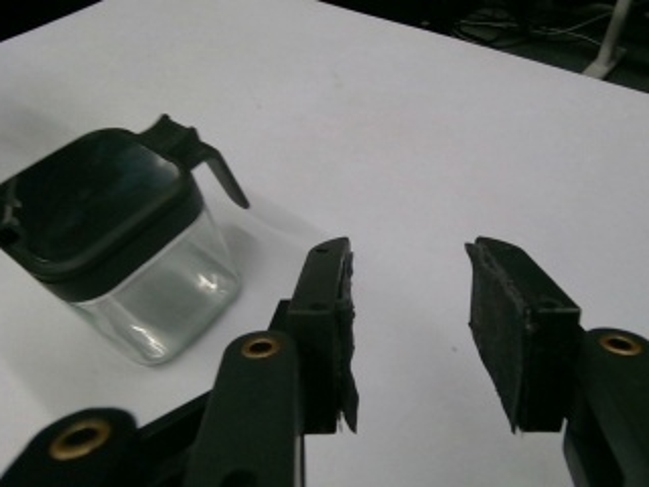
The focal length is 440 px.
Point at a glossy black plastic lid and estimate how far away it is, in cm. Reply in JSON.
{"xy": [92, 207], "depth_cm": 17.7}
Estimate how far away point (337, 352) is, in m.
0.074
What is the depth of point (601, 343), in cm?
6.9
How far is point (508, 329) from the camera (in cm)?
7.9
